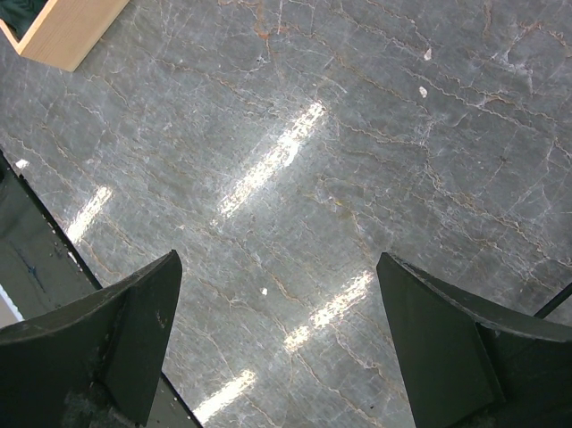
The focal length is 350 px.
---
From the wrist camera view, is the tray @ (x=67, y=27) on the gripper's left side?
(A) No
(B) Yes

B

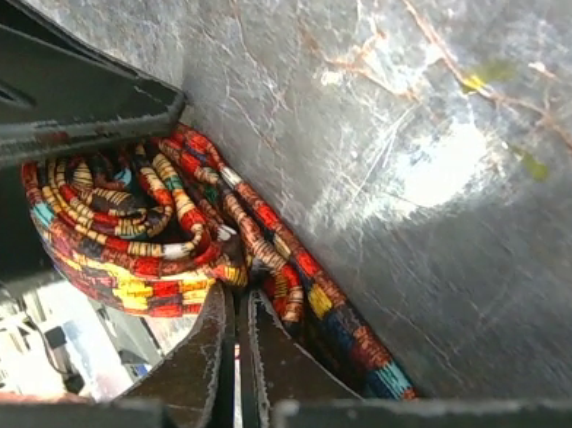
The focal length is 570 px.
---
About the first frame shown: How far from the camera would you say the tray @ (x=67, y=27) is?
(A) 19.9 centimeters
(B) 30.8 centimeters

B

